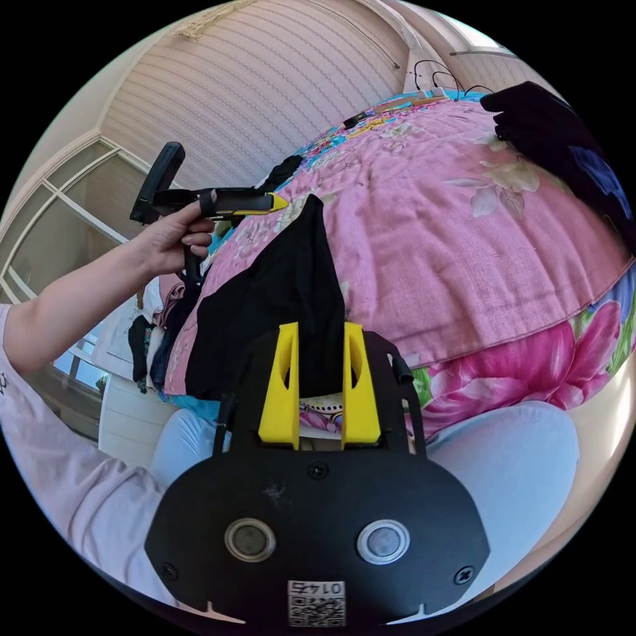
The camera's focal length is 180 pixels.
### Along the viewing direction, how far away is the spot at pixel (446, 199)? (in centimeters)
11.8 cm

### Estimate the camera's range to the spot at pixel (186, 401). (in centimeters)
40.0 cm

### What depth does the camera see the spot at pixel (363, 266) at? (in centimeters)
15.8 cm

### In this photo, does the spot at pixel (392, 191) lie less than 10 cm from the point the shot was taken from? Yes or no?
no

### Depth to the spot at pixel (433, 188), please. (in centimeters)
13.1 cm

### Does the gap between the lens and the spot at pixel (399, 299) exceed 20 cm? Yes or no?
no

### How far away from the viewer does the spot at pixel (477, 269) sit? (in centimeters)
8.8 cm

